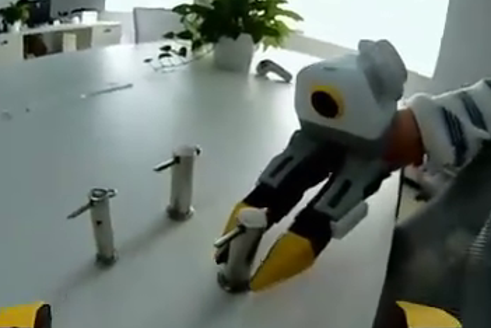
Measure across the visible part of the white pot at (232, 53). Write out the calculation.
Real span ≈ 12.2 cm
Edges: (214, 50), (252, 55)
Apparent span = √((252 − 214)² + (55 − 50)²) = 38 px
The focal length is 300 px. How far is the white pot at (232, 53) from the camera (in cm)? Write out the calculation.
Distance from the camera = focal length × real span ÷ apparent span = 300 × 12.2 ÷ 38 = 96.3 cm
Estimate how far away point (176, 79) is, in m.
0.722
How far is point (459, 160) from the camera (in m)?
0.189
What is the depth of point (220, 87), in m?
0.699
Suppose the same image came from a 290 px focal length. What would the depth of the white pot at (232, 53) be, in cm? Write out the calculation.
Distance from the camera = focal length × real span ÷ apparent span = 290 × 12.2 ÷ 38 = 93.1 cm
